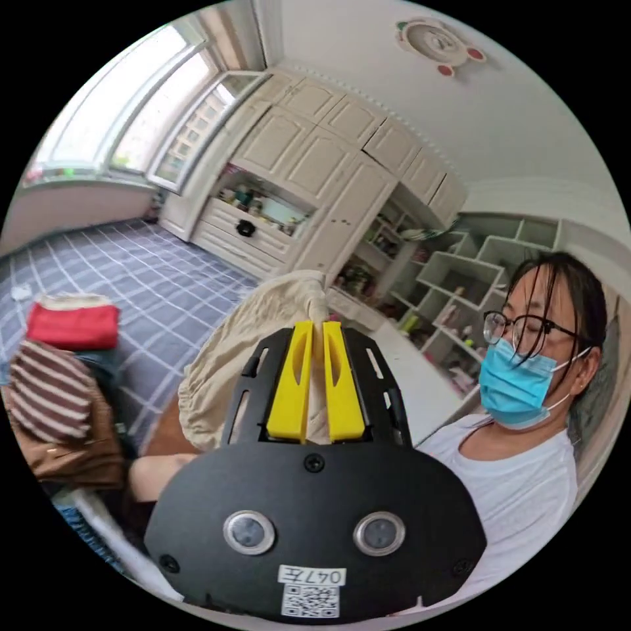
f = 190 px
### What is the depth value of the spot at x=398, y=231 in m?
3.68 m

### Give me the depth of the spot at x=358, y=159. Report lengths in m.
2.25 m

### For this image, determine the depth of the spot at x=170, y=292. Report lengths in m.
1.46 m

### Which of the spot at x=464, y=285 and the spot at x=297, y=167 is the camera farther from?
the spot at x=464, y=285

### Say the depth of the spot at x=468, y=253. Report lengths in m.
2.67 m

